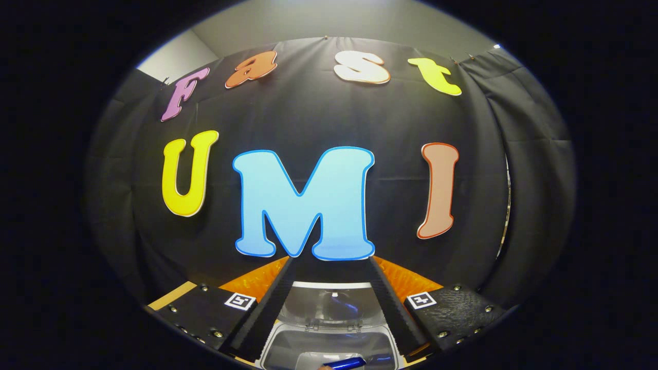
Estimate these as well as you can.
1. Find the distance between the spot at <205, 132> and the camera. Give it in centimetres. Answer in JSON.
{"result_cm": 36.5}
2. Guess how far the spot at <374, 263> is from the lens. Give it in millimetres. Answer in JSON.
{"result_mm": 131}
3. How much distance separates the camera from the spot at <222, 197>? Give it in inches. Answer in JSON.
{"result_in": 14.4}
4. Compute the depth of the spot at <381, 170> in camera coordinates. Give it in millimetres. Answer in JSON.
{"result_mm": 364}
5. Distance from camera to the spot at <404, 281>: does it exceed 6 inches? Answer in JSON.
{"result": false}
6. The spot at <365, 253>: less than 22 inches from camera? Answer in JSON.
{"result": true}
